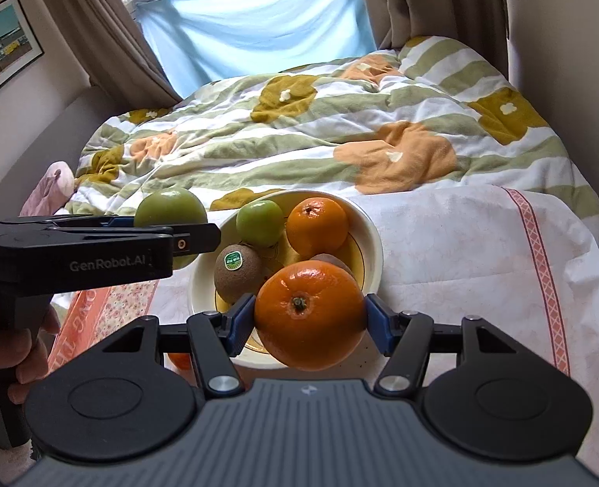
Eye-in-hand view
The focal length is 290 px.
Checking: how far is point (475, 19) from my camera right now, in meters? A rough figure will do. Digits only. 0.76
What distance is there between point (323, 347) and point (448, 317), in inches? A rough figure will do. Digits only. 7
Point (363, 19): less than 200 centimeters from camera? Yes
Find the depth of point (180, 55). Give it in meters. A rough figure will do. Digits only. 1.30
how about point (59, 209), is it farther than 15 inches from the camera Yes
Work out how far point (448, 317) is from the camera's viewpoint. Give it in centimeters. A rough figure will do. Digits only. 23
